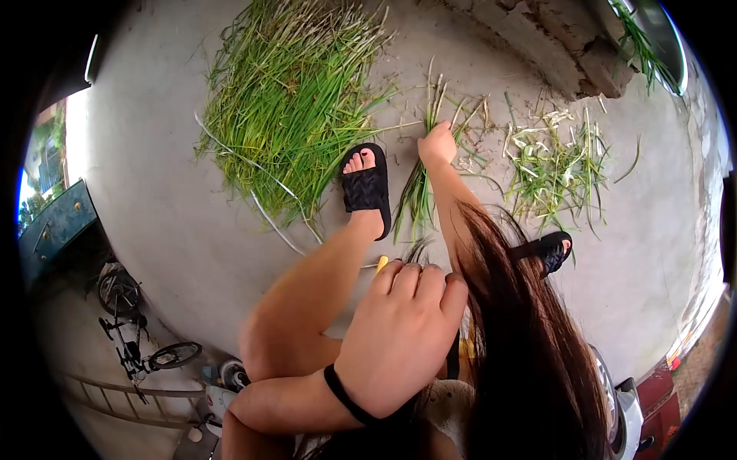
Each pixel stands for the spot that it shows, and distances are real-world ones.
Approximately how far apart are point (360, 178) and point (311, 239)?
0.289m

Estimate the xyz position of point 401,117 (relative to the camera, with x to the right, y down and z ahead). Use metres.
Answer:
(0.051, -0.255, 0.489)

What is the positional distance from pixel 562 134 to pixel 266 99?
725mm

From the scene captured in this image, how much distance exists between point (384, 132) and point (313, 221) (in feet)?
1.077

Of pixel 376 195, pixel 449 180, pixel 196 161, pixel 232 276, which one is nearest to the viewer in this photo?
pixel 449 180

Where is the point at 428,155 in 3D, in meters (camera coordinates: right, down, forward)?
(0.092, -0.139, 0.421)

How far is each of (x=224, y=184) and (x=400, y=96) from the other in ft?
2.031

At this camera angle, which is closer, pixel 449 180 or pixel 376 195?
pixel 449 180

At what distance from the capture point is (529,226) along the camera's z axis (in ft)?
1.838

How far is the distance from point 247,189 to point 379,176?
433 mm

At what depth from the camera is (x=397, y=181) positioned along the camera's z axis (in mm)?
570

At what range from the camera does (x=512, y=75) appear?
38.3 cm

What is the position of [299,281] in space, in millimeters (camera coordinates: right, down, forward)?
(-113, 74, 315)

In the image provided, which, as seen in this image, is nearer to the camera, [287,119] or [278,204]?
[287,119]

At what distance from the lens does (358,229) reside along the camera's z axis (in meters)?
0.490

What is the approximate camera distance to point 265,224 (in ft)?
2.298

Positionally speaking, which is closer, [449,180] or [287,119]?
[449,180]

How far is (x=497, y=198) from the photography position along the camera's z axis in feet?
1.779

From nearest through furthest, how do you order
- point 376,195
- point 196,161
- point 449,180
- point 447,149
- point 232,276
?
1. point 449,180
2. point 447,149
3. point 376,195
4. point 196,161
5. point 232,276

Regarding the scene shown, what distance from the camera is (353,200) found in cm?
51.4

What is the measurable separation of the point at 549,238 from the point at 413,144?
0.475 meters

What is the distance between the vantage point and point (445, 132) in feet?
1.406

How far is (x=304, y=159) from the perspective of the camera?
0.556 metres
